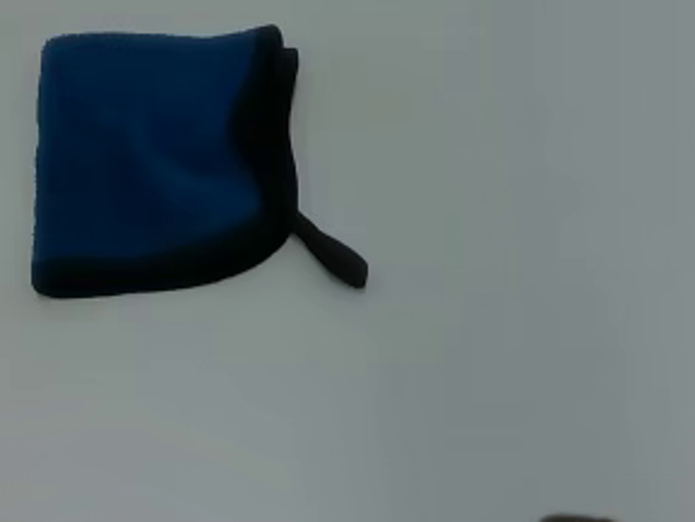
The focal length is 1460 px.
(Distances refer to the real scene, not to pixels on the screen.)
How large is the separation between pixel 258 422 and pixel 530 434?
9.8 centimetres

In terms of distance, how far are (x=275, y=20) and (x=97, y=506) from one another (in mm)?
237

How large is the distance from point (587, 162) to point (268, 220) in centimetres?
13.1

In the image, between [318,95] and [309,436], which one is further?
[318,95]

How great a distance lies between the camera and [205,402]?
0.540 m

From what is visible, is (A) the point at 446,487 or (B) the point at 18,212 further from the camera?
(B) the point at 18,212

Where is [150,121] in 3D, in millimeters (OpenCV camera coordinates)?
(-83, -59, 608)

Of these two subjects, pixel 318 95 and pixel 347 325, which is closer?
pixel 347 325

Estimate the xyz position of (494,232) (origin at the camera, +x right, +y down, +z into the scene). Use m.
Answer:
(0.058, -0.011, 0.577)

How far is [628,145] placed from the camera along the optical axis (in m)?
0.598

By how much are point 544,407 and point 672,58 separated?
0.175m

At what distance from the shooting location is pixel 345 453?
0.528 m

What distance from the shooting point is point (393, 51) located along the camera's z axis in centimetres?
63.0

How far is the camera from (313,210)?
1.923 feet

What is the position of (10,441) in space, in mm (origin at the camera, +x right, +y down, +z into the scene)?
(-123, 66, 534)

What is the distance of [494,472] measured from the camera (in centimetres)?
52.2

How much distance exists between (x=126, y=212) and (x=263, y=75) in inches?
3.43

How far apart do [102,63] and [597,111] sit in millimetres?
211

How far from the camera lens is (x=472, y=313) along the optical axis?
1.828 feet

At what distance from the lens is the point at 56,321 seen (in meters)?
0.562

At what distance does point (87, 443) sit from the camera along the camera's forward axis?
533 mm
